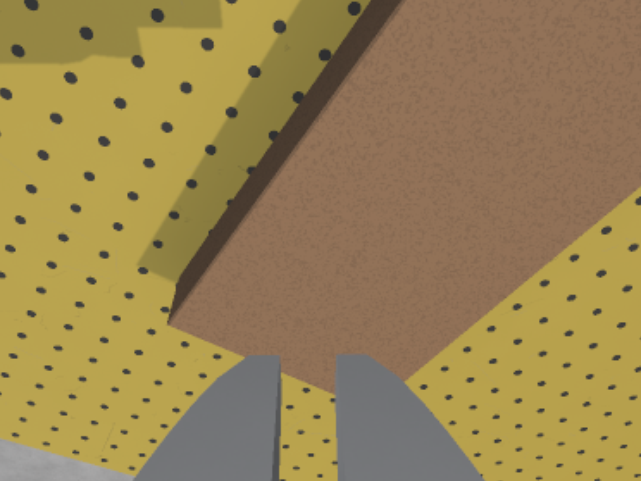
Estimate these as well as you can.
* **the box near 462,147 depth (from camera):** 0.168 metres
* **the point at 133,288 range from camera:** 0.237 metres
* **lens-to-point at 154,442 distance:** 0.305 metres
* **depth of the point at 18,0:** 0.169 metres
* **the point at 588,442 depth from viewpoint:** 0.310 metres
